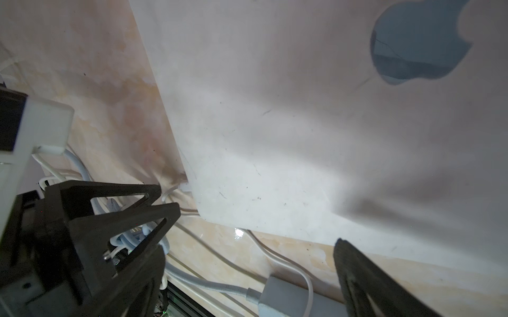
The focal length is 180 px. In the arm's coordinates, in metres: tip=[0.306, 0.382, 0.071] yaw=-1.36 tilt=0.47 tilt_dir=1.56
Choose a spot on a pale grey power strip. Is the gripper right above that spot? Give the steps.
Pale grey power strip: pixel (283, 301)
Going straight down, the gripper lands at: (275, 210)
Error right in the image ≈ 0.012 m
Error up in the image ≈ -0.082 m
Image right, in the arm's axes = (cos(yaw), sin(yaw)) = (cos(-1.36), sin(-1.36)) = (0.209, -0.978)
Image up, in the arm's axes = (-sin(yaw), cos(yaw)) = (0.978, 0.209)
Move = error right * image right + error up * image up = 0.012 * (0.209, -0.978) + (-0.082) * (0.978, 0.209) = (-0.078, -0.029) m
Target = tip + move = (0.306, 0.382) + (-0.078, -0.029) = (0.228, 0.353) m
Distance to move = sqrt((-0.078)^2 + (-0.029)^2) = 0.083 m
Lined up (within 0.02 m)? 0.083 >= 0.02, so no
